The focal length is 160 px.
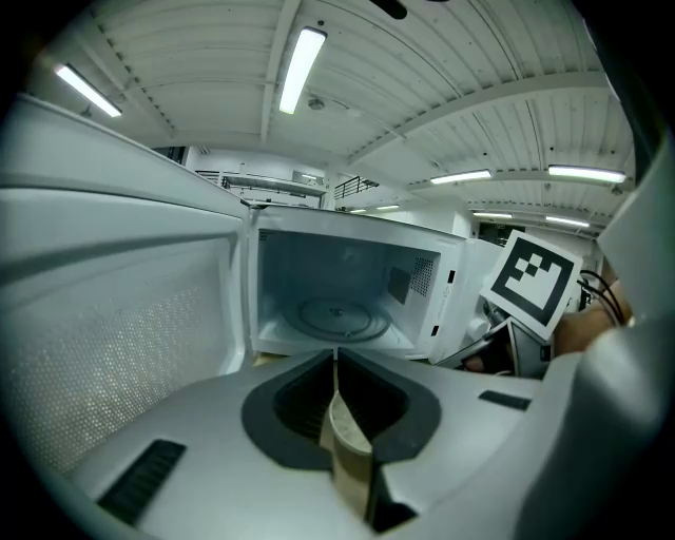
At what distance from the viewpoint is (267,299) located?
0.307 meters

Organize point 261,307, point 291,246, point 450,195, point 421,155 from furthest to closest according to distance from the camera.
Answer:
point 450,195, point 421,155, point 291,246, point 261,307

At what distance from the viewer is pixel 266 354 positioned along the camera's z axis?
0.263 m

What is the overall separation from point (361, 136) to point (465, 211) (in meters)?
4.038

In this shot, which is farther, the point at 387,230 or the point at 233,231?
the point at 387,230

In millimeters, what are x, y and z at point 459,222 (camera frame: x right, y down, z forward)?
(3742, -1476, 4069)

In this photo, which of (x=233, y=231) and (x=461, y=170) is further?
(x=461, y=170)

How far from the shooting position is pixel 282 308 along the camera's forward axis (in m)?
0.350

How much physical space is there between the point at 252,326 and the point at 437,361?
13.39 inches

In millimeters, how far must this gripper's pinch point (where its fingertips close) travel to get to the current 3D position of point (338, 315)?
259

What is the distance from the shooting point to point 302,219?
0.684 ft

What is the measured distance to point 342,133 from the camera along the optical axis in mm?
2342

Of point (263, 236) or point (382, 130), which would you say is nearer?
point (263, 236)

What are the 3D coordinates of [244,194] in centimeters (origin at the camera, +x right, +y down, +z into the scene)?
(-169.1, -138.3, 251.5)

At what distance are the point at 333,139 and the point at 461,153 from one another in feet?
7.971

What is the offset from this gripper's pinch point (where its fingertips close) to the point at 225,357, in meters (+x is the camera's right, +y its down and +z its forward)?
(-0.143, 0.052, 0.046)

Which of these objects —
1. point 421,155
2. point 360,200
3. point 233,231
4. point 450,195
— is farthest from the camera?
point 360,200

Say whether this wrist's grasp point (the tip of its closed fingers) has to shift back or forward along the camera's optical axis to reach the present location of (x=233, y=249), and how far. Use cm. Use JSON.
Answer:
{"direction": "forward", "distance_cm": 5.4}

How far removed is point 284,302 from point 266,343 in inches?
5.59

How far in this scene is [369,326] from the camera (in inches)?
13.07

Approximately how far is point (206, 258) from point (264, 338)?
184 mm

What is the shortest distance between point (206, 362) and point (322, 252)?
1.314 feet

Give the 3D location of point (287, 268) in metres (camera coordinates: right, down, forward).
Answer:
(-0.147, -0.005, 0.462)

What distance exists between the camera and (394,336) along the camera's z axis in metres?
0.301

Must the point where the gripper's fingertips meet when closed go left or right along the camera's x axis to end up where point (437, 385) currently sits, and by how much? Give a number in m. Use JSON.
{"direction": "right", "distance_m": 0.034}

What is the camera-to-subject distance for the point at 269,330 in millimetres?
270

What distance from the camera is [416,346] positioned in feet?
0.875
